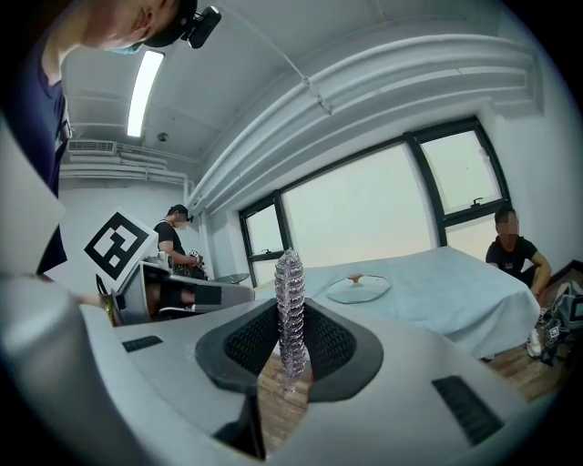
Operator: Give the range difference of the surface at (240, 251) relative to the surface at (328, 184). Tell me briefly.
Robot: Roughly 2.6 feet farther from the camera.
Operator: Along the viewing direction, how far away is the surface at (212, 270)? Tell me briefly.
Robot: About 8.0 feet.
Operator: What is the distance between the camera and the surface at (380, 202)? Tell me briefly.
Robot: I'd say 4.0 feet.
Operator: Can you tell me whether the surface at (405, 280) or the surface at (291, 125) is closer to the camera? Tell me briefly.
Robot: It looks like the surface at (405, 280) is nearer.
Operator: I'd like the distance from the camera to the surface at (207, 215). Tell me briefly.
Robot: The surface at (207, 215) sits about 8.5 feet away.
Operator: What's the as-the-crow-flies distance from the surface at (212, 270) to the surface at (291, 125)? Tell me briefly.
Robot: Around 8.9 feet, point to point.
